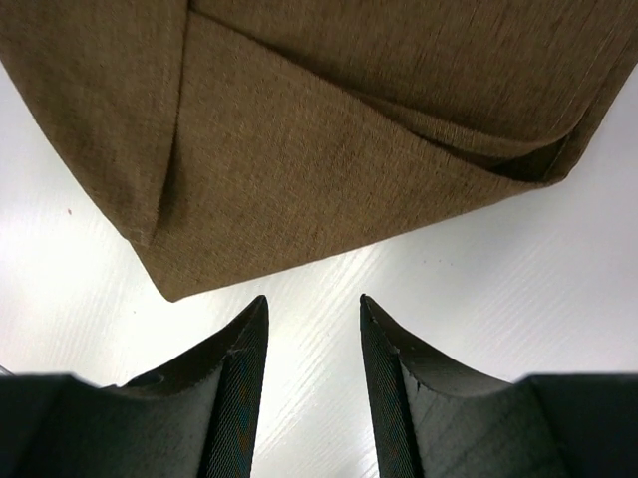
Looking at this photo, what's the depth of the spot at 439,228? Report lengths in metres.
0.202
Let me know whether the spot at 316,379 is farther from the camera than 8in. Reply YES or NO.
YES.
